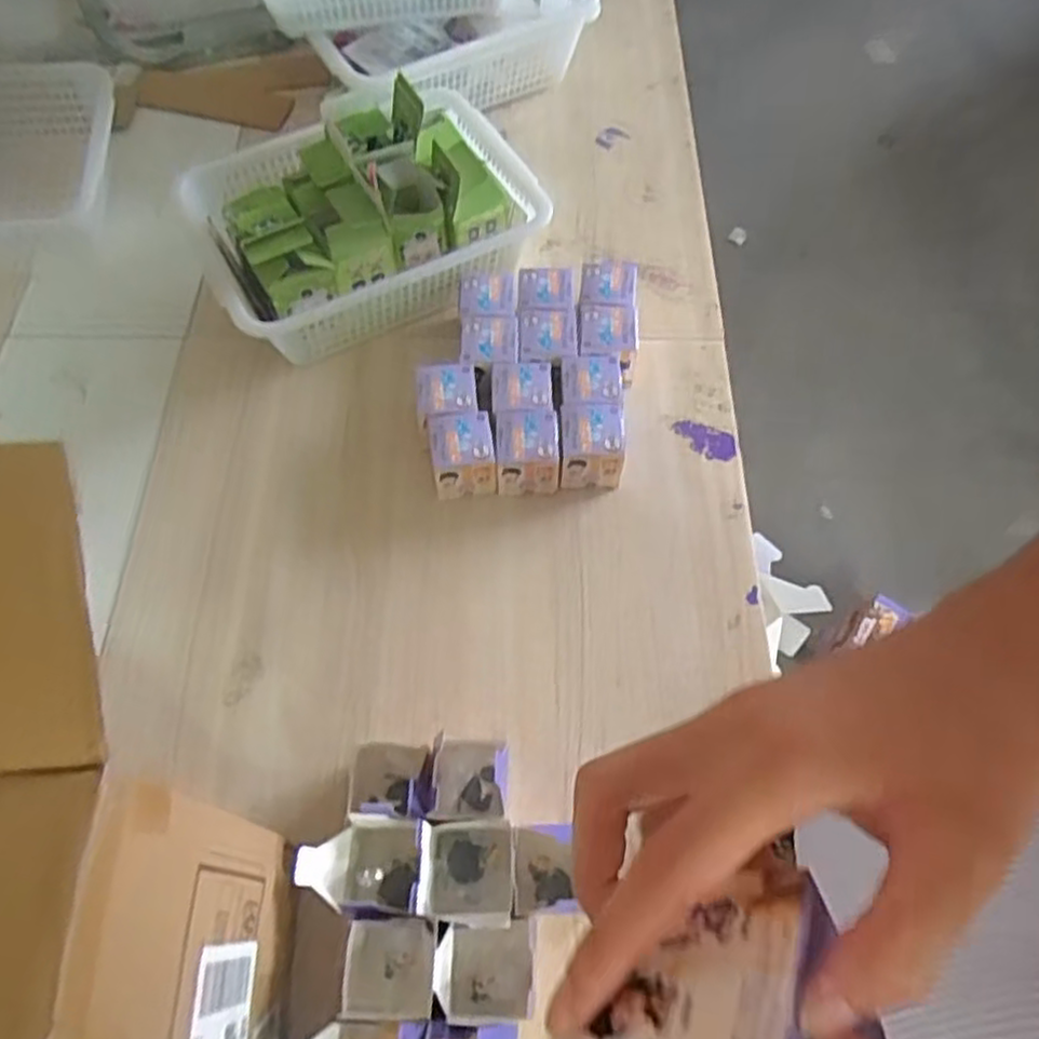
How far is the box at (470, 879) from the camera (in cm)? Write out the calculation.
Edge pixels: (466, 822), (466, 924)
True span ≈ 7.4 cm
Apparent span = 924 − 822 = 102 px
Focal length ≈ 770 px
Distance from the camera = focal length × true span / apparent span = 770 × 7.4 / 102 = 55.9 cm
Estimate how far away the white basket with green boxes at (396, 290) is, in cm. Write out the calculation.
Edge pixels: (206, 281), (527, 165)
True span ≈ 37.4 cm
Apparent span = √((527 − 206)² + (281 − 165)²) = 341 px
Distance from the camera = focal length × true span / apparent span = 770 × 37.4 / 341 = 84.5 cm
